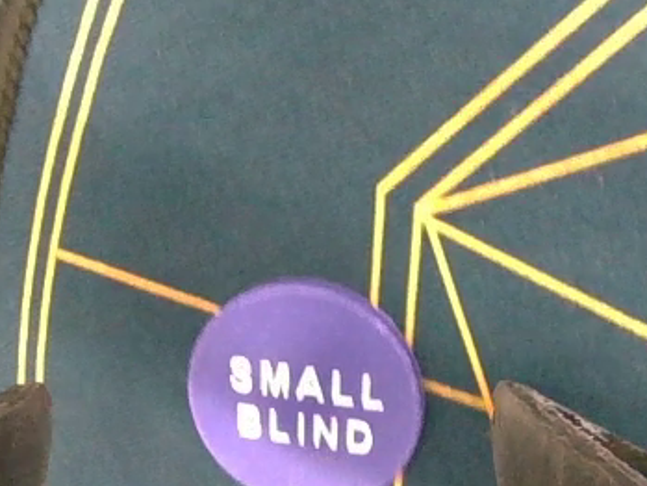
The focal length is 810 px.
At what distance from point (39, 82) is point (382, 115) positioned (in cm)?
6.9

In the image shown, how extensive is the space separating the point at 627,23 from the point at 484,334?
5.7 centimetres

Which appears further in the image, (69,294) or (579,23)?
(69,294)

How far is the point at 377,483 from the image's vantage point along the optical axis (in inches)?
6.20

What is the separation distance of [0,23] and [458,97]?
0.299ft

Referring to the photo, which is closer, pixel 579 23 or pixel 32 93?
pixel 579 23

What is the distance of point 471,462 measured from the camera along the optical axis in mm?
156

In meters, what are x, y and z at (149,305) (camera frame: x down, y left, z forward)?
(0.013, 0.036, 0.165)

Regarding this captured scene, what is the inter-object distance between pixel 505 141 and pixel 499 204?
0.011 metres

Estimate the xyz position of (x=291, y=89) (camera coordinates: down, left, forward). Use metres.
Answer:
(-0.027, 0.006, 0.148)

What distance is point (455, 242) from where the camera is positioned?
0.484ft

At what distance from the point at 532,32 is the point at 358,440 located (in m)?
0.080

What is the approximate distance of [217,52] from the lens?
0.150 meters

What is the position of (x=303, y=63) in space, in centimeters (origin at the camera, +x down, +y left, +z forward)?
(-3.2, 0.4, 14.7)

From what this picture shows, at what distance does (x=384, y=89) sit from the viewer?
145mm

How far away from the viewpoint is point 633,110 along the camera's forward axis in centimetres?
13.6

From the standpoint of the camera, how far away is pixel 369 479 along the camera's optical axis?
0.158 metres

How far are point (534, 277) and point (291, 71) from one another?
0.187ft

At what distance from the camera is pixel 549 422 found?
122mm

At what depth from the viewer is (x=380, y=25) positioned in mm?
143

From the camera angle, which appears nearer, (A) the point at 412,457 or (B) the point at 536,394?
(B) the point at 536,394
